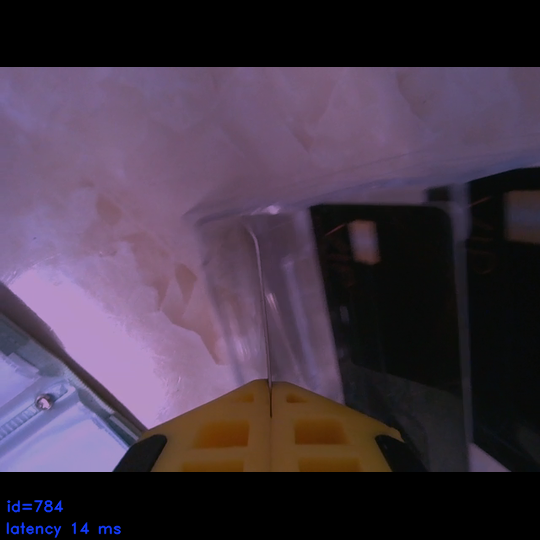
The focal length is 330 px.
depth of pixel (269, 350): 0.144m
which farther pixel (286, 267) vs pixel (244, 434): Pixel (286, 267)
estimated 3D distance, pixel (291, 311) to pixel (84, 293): 0.081m
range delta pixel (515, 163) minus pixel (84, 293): 0.021m
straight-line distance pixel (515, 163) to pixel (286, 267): 0.112m
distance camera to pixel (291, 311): 0.142m
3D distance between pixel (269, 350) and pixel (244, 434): 0.075m
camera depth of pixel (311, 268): 0.139m
